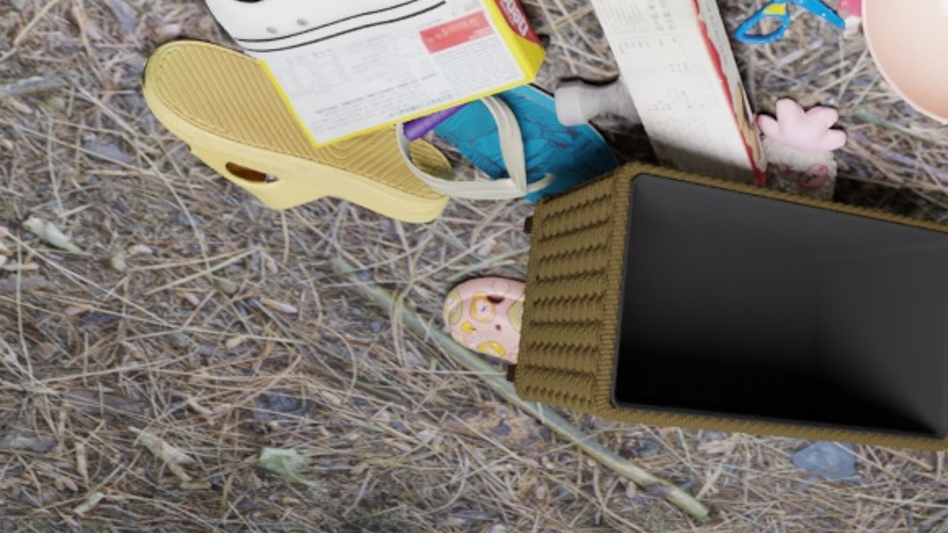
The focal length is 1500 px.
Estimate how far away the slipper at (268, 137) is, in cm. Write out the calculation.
Edges: (146, 64), (440, 214)
True size across the line of sight ≈ 26.7 cm
Size in pixels = √((440 - 146)² + (214 - 64)²) = 330 px
Distance from the camera = focal length · true size / size in pixels = 1500 · 26.7 / 330 = 121.4 cm
